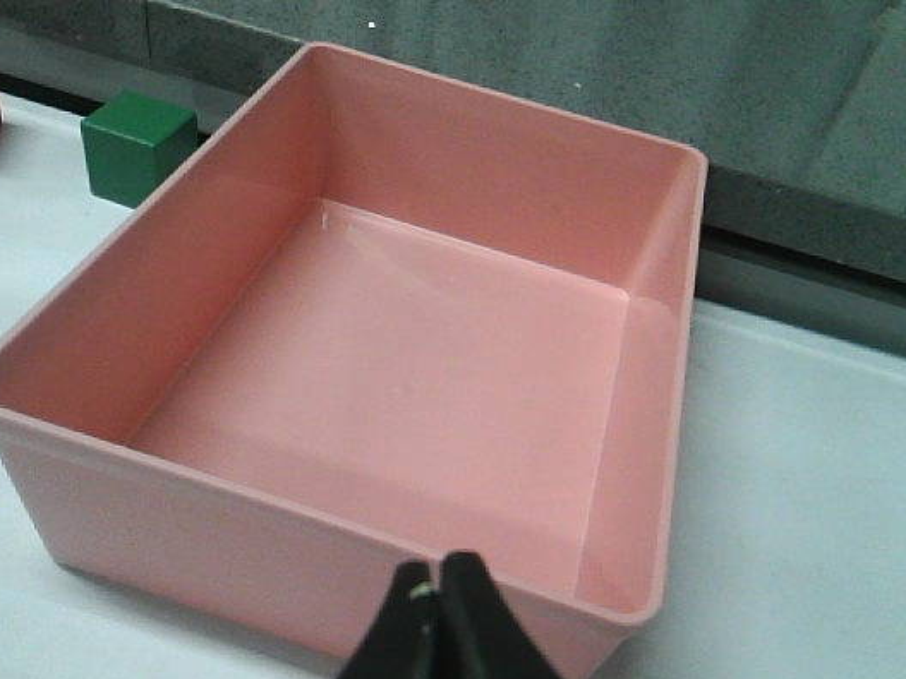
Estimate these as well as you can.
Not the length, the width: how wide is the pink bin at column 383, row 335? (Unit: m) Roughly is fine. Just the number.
0.24

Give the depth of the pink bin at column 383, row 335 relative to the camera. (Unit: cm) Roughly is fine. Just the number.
47

